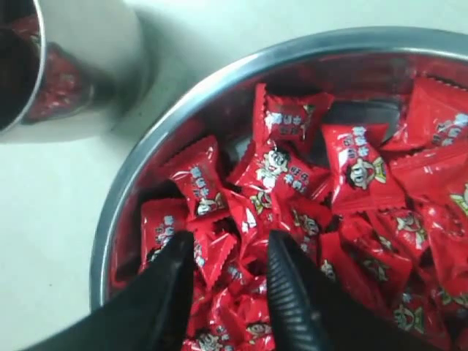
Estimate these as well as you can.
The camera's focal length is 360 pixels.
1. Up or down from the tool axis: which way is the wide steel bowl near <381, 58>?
up
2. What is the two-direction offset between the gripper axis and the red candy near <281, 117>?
right by 0.8 inches, up by 1.5 inches
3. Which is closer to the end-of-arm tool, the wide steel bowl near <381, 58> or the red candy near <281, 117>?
the red candy
